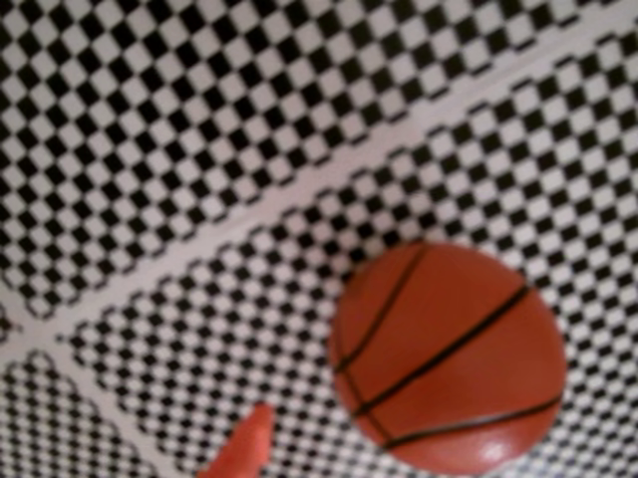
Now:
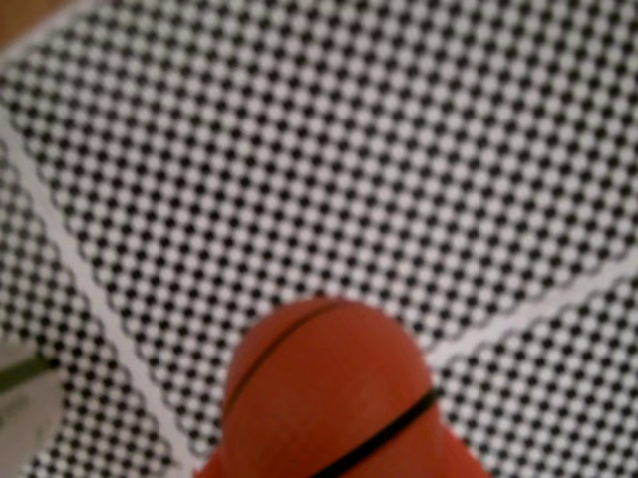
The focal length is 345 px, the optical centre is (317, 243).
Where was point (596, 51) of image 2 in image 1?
out of view
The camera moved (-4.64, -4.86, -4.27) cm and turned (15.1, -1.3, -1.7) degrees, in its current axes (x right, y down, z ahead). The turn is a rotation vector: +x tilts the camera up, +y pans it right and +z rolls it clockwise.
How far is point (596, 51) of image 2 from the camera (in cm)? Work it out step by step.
Match in image 1: out of view, so can't triangulate
Depth by eye ≈ 14.0 cm
